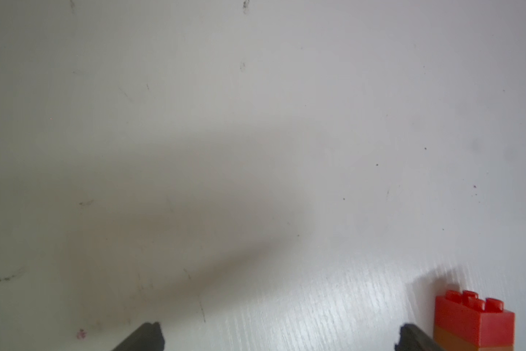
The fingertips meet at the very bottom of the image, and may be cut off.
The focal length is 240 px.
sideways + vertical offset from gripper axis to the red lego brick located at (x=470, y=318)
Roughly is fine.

You'd move 5 inches to the right and 2 inches down.

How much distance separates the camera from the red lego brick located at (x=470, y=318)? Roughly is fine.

I'd say 6 inches.

